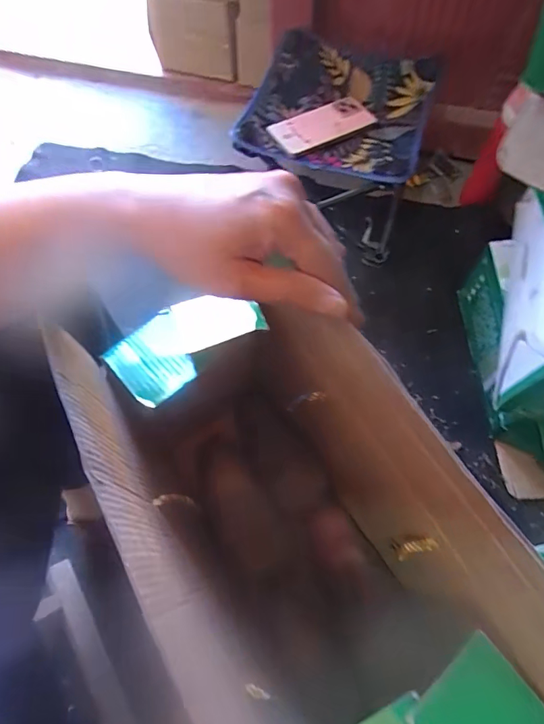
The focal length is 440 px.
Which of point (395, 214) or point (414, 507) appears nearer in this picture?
point (414, 507)

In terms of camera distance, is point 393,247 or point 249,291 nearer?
point 249,291

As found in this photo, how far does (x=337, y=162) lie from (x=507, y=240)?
0.895 ft

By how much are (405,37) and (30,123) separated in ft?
2.927

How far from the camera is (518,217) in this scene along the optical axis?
2.056 feet

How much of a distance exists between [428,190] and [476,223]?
0.135 meters

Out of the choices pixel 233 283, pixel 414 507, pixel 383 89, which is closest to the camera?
pixel 233 283

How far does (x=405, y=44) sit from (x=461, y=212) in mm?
301

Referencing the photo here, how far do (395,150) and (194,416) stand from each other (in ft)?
1.534

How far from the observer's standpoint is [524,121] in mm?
328

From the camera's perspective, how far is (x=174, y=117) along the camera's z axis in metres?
0.990

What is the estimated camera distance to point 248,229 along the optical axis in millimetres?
208

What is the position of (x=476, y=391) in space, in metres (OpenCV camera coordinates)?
(0.322, 0.047, 0.685)

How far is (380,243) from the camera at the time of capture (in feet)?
2.538

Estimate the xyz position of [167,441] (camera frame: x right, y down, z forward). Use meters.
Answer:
(-0.124, 0.095, 0.518)

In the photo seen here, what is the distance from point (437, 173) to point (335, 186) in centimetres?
31.9

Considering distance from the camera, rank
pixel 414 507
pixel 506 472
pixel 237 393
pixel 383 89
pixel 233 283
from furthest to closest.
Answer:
pixel 383 89 > pixel 506 472 > pixel 237 393 > pixel 414 507 > pixel 233 283

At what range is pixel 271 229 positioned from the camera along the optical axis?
0.206 m

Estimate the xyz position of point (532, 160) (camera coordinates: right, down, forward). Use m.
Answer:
(0.192, -0.148, 0.320)

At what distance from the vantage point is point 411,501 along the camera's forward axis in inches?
11.89

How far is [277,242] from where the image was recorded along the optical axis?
212mm

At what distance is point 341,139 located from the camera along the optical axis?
0.657m
